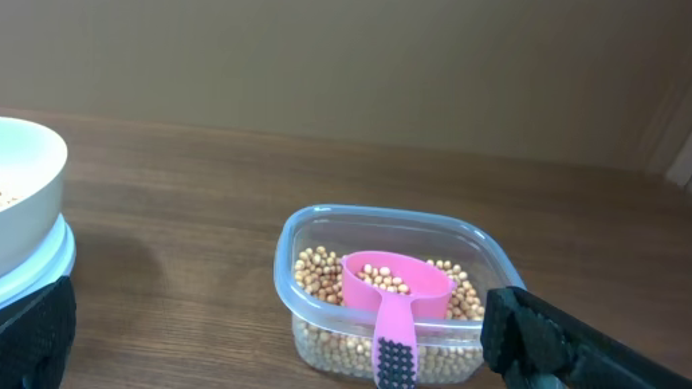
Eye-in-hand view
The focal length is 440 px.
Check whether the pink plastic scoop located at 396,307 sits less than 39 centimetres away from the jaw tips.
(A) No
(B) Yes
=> B
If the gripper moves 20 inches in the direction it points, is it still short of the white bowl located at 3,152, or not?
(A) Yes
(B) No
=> B
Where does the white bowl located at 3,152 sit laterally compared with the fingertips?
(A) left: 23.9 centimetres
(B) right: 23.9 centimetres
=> A
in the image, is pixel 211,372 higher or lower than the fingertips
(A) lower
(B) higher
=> A
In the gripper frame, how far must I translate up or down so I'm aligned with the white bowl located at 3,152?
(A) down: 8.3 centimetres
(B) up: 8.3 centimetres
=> A
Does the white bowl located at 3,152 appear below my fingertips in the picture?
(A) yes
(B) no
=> B
